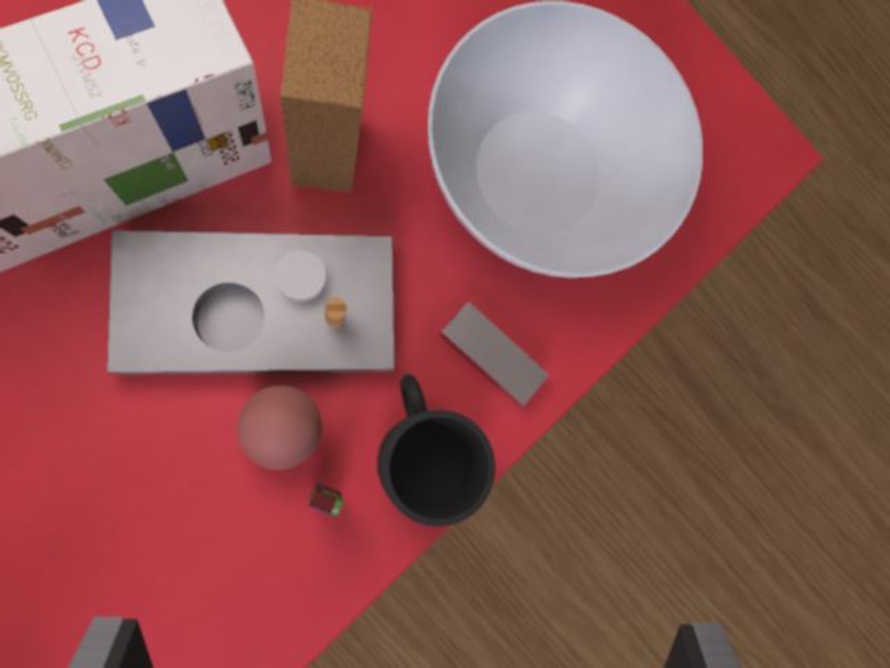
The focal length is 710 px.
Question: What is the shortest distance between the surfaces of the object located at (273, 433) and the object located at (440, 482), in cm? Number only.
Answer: 4.2

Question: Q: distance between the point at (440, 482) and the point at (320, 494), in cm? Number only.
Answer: 10.9

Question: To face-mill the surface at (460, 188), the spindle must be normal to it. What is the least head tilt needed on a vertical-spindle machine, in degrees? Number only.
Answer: 50

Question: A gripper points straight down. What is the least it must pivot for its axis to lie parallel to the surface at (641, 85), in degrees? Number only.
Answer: 28

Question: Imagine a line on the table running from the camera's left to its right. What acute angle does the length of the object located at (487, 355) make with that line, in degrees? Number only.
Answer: 41

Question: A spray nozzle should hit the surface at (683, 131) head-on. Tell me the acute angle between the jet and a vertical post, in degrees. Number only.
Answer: 73

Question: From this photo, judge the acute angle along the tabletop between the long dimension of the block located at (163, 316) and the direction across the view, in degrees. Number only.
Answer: 1

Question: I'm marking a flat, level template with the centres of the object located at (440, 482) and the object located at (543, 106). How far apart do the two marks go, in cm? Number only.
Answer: 24.6

